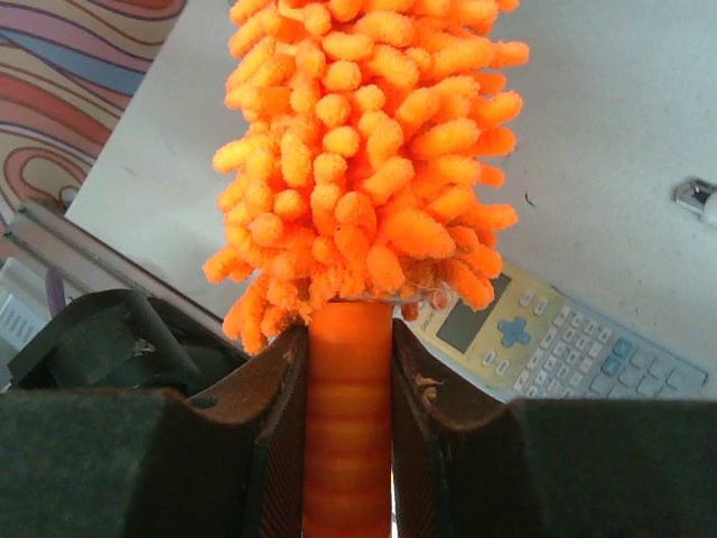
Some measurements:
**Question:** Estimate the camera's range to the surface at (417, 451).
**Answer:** About 71 mm.

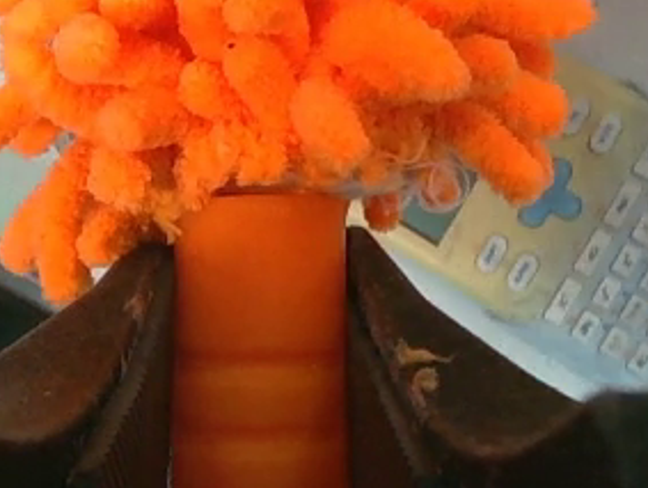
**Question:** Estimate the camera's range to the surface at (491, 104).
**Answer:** About 120 mm.

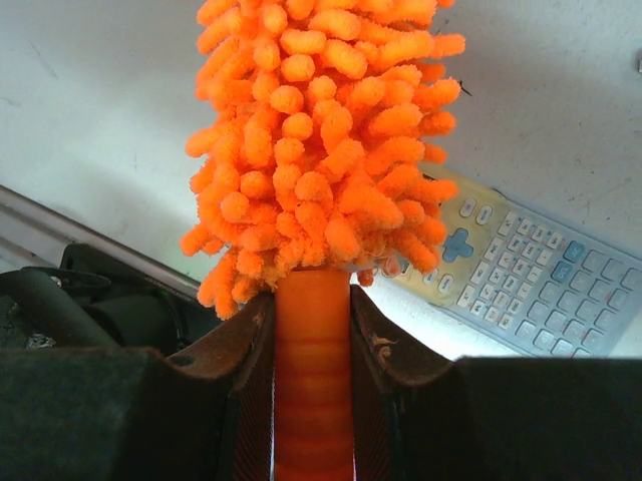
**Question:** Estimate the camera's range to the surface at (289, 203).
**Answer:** About 110 mm.

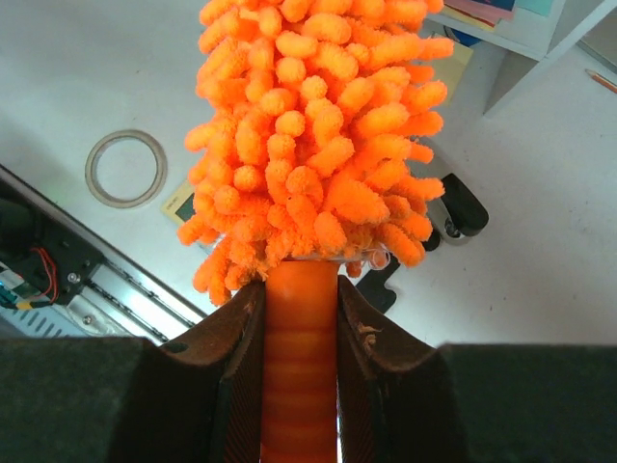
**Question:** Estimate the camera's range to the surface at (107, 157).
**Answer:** About 448 mm.

